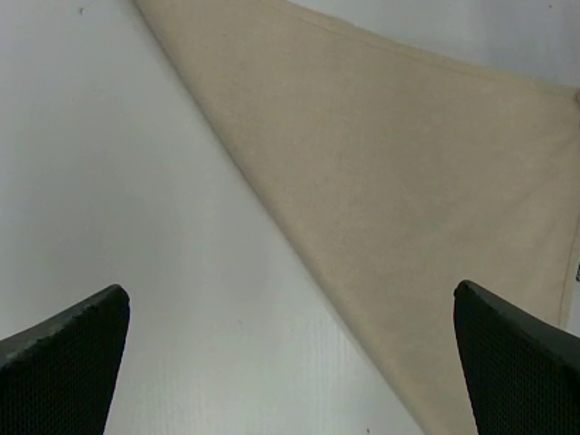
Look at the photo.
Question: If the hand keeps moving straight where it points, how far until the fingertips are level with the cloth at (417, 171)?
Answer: About 26.2 centimeters, forward only.

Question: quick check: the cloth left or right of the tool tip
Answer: My answer: right.

